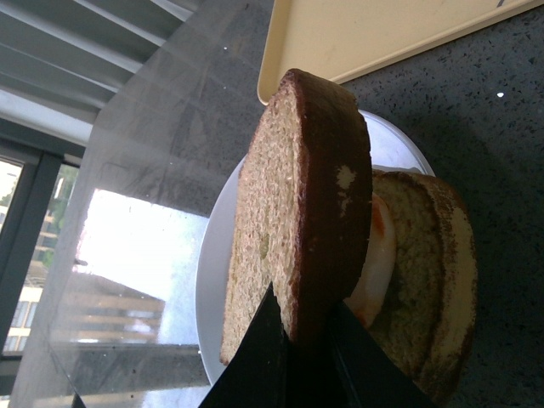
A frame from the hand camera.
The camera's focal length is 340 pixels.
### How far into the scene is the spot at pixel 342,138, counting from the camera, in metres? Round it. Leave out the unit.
0.08

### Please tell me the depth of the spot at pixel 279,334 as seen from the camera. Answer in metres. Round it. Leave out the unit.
0.07

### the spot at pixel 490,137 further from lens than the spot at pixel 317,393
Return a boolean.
True

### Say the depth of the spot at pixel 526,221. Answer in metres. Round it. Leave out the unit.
0.14

